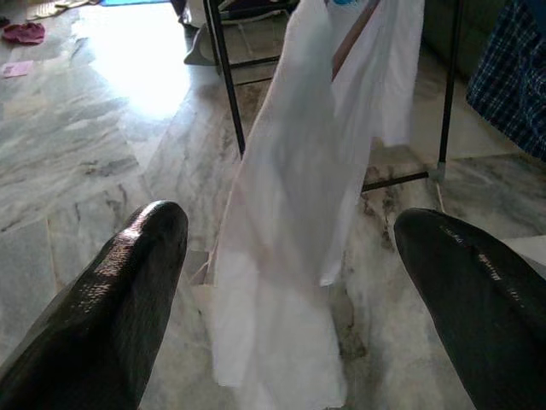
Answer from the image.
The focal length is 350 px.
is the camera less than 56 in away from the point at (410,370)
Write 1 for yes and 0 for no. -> 1
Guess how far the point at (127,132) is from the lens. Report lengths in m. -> About 1.245 m
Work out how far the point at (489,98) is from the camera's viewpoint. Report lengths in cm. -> About 69.2 cm
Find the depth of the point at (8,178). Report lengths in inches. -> About 44.9 in
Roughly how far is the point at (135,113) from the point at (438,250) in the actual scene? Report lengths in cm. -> About 140.6 cm
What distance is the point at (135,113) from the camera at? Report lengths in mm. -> About 1315 mm
